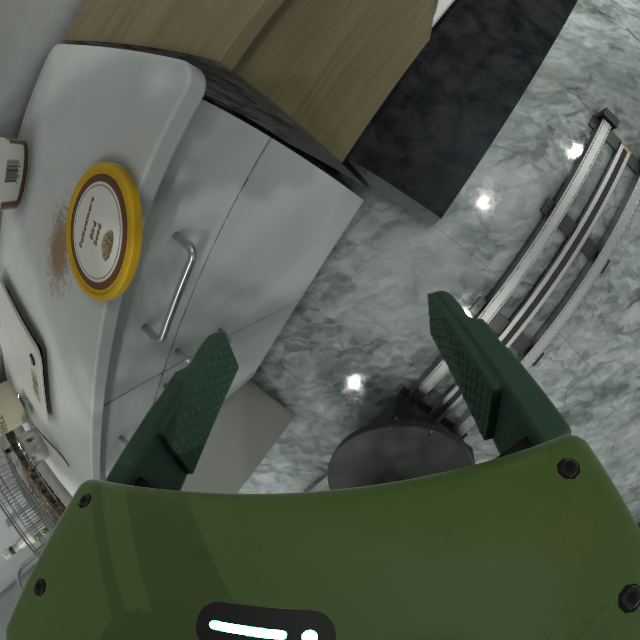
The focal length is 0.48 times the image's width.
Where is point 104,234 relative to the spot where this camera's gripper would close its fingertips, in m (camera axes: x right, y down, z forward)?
(-0.172, -0.073, 0.048)

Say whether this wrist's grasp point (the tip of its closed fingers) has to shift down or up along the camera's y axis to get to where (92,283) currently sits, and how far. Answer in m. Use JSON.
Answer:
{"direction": "up", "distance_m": 0.037}

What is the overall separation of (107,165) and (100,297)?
0.352ft

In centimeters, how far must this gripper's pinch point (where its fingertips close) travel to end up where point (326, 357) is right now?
98.4

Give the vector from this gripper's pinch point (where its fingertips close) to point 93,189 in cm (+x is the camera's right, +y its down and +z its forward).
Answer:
(-18.9, -11.3, 4.2)

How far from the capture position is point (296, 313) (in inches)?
43.84

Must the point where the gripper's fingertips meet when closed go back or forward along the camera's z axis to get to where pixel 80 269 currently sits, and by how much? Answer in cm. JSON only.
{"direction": "forward", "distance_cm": 6.9}

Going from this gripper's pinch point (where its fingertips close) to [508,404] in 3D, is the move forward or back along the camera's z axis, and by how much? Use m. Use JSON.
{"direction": "back", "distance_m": 0.078}

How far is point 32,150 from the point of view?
8.97 inches

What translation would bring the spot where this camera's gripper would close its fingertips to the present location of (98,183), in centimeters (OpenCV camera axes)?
(-18.1, -11.6, 3.9)

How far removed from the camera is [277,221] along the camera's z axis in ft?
1.647

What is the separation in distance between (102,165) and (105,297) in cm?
10.7

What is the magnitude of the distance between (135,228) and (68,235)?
4.33 inches

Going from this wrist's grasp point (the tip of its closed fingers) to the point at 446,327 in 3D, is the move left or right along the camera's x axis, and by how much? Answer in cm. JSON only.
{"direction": "right", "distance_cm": 4.5}

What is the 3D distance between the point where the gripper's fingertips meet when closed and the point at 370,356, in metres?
0.946

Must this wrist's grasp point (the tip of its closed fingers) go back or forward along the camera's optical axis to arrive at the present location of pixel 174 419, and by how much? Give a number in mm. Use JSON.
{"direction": "back", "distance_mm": 53}

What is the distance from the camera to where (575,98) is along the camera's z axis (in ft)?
1.950

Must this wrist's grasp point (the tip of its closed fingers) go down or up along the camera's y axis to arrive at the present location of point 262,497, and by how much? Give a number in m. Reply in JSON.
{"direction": "down", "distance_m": 0.024}

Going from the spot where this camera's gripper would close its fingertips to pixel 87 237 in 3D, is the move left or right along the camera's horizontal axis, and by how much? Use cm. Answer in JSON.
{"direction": "left", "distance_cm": 20.0}

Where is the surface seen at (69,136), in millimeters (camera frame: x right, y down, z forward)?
(-254, -186, 198)
